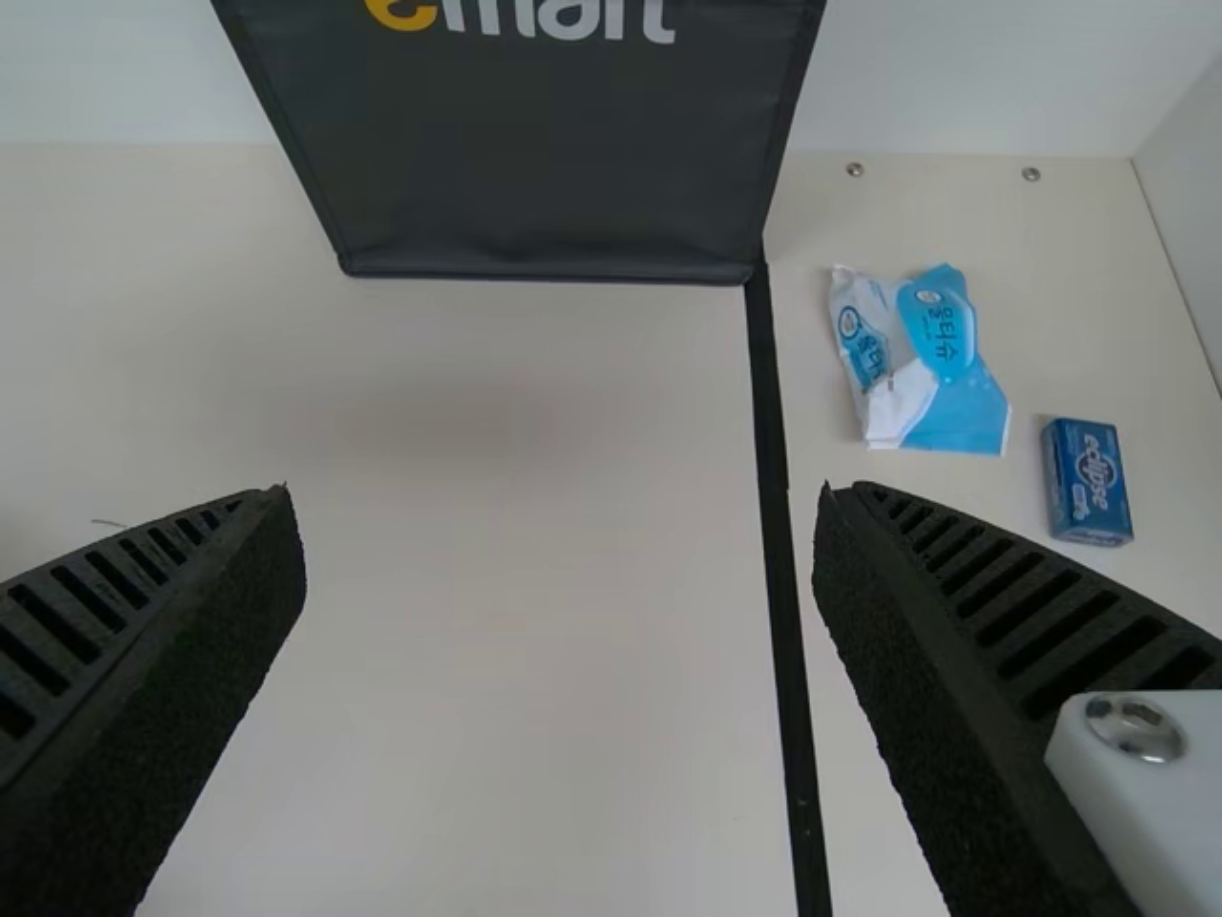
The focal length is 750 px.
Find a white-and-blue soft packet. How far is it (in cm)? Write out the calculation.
Position in the image: (927, 392)
Edge pixels: (850, 379), (976, 343)
Span in pixels = sqrt((976 - 850)^2 + (379 - 343)^2) = 131 px
Actual span: about 7.9 cm
Distance from the camera = focal length * actual span / span in pixels = 750 * 7.9 / 131 = 45.2 cm
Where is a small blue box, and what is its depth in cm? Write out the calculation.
Position in the image: (1083, 469)
Edge pixels: (1076, 420), (1094, 543)
Span in pixels = sqrt((1094 - 1076)^2 + (543 - 420)^2) = 124 px
Actual span: about 8.0 cm
Distance from the camera = focal length * actual span / span in pixels = 750 * 8.0 / 124 = 48.4 cm
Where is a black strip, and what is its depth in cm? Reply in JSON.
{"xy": [808, 849], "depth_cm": 38.4}
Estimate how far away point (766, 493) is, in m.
0.468
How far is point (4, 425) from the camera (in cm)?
47.7
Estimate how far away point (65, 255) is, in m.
0.536
